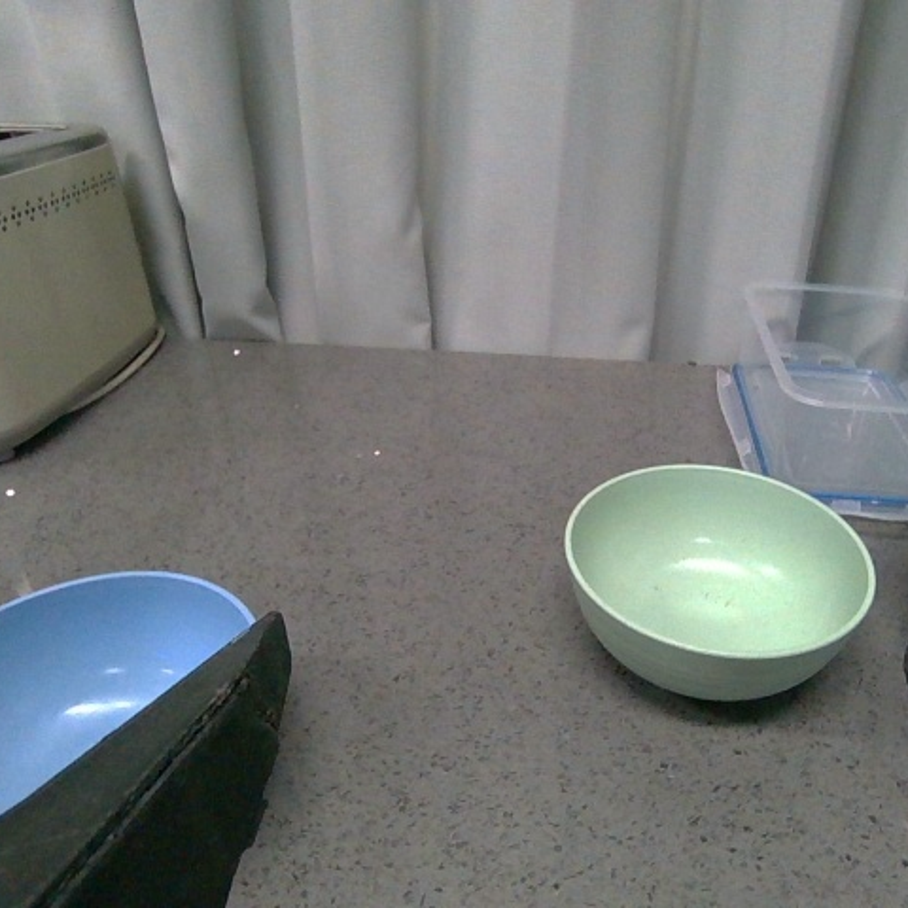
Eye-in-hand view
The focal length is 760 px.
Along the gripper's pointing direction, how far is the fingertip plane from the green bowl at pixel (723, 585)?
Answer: Still 9.1 inches.
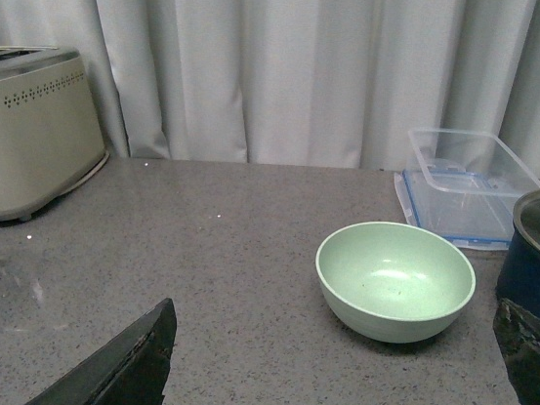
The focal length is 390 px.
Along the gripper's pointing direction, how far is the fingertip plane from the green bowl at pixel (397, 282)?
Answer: Still 9.2 inches.
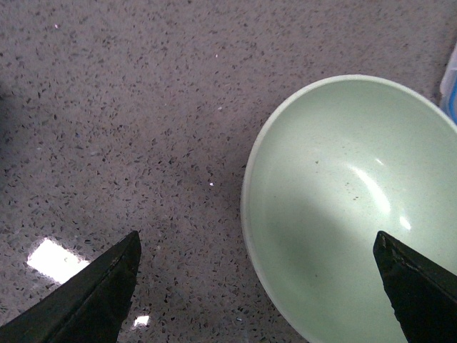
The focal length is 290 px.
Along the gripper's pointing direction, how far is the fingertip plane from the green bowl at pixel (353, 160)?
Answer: Still 3.4 inches.
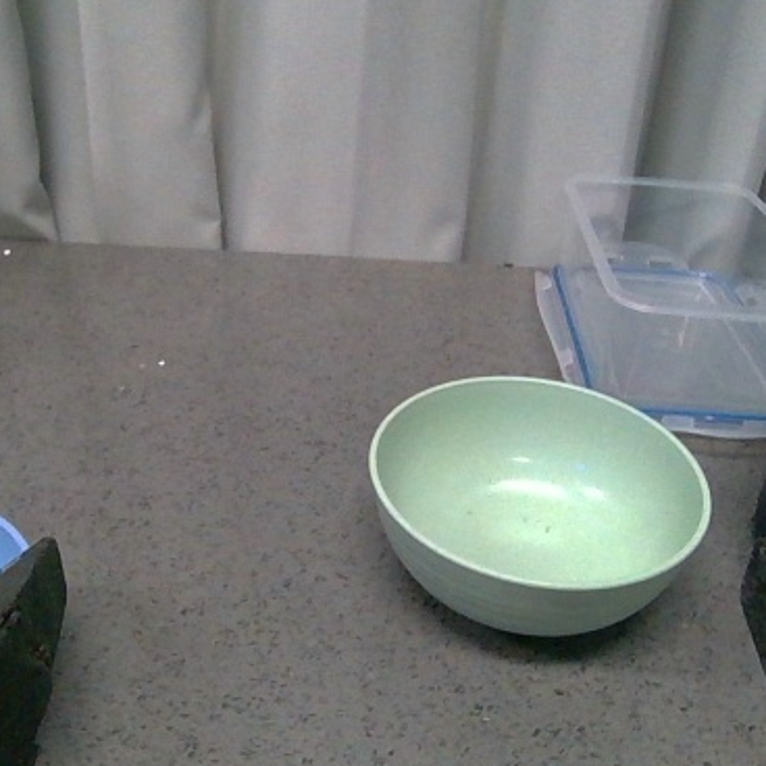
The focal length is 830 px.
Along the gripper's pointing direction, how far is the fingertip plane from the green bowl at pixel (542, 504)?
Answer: Still 9.2 inches.
